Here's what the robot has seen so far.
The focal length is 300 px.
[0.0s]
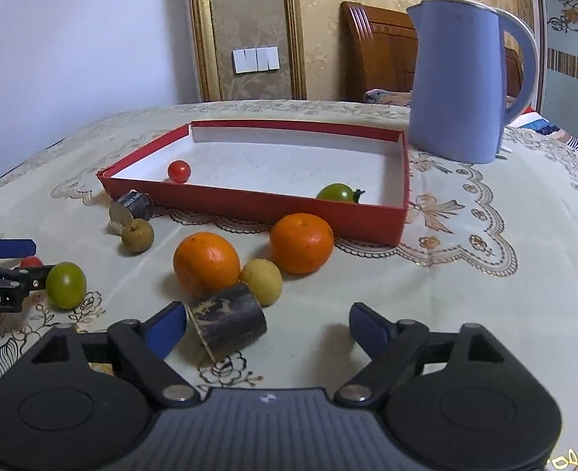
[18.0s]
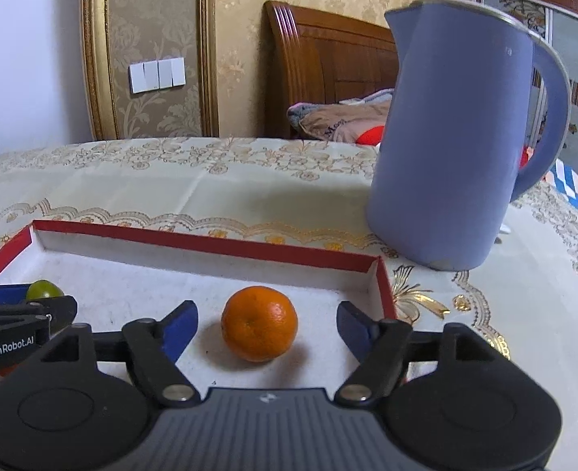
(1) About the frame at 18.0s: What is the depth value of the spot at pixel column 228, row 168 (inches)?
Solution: 15.6 in
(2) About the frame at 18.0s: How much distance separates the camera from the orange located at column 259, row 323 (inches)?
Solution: 6.4 in
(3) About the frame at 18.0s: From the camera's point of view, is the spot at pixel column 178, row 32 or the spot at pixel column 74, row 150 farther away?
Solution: the spot at pixel column 178, row 32
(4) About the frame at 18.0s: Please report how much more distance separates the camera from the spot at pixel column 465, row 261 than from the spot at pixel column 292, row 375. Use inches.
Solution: 3.4 in
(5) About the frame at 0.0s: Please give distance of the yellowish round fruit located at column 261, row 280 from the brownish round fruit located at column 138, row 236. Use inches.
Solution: 4.7 in
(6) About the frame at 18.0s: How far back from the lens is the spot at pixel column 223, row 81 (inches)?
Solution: 37.3 in
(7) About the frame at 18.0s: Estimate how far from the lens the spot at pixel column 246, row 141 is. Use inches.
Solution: 19.4 in
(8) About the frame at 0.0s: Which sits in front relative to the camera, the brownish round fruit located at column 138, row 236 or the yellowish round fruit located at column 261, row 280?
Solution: the yellowish round fruit
